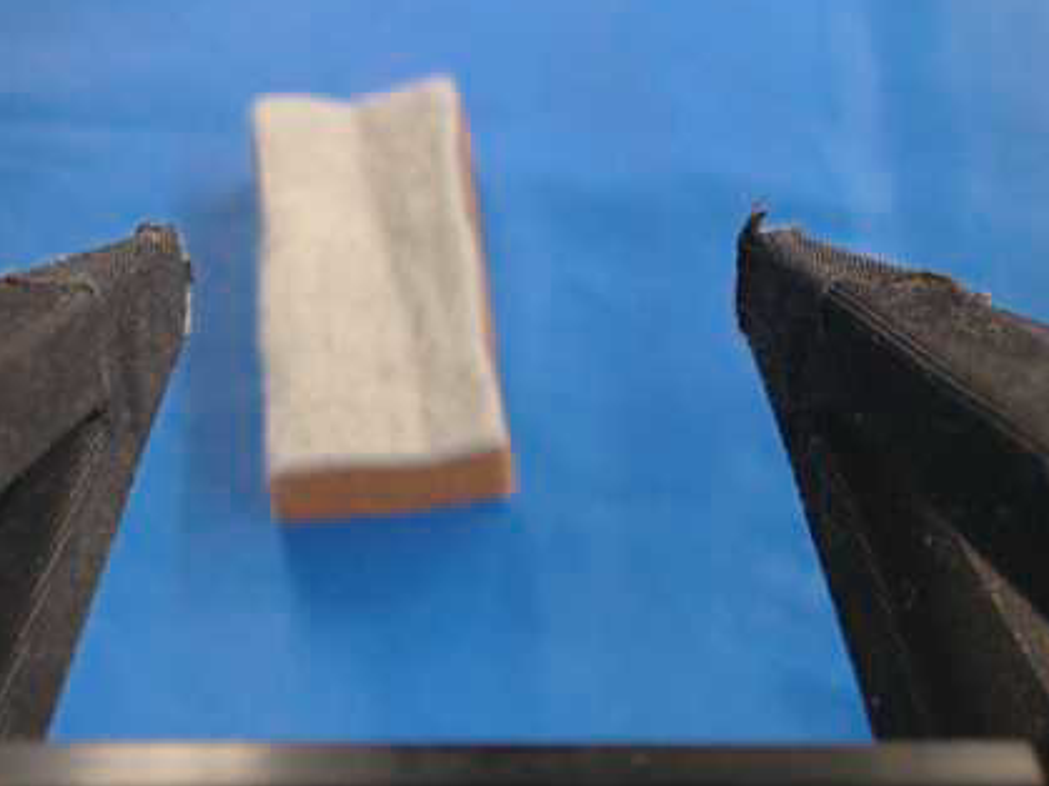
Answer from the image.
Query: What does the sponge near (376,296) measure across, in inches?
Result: 2.0 inches or so.
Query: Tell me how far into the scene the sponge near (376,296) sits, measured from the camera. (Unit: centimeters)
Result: It's 36.5 centimeters away.
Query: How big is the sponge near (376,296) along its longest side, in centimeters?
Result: I make the sponge near (376,296) about 10.3 centimeters.
